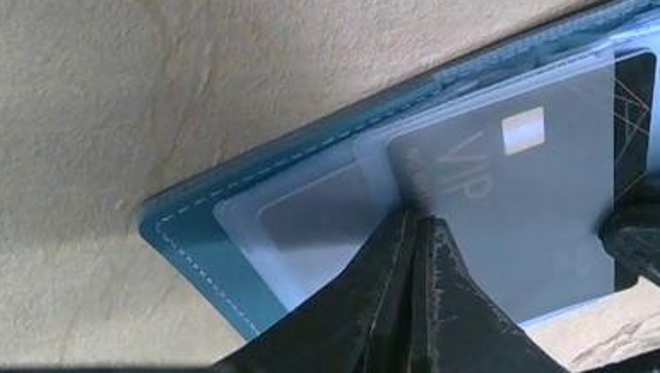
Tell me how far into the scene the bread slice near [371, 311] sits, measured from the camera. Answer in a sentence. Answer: No bread slice in view, so I can't say.
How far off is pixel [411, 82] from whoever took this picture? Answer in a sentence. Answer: In camera coordinates, pixel [411, 82] has a depth of 130 millimetres.
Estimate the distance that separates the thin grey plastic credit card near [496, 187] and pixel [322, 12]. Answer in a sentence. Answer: A straight line from the thin grey plastic credit card near [496, 187] to pixel [322, 12] would be 58 millimetres long.
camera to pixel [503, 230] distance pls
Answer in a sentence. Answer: Pixel [503, 230] is at a depth of 161 millimetres.
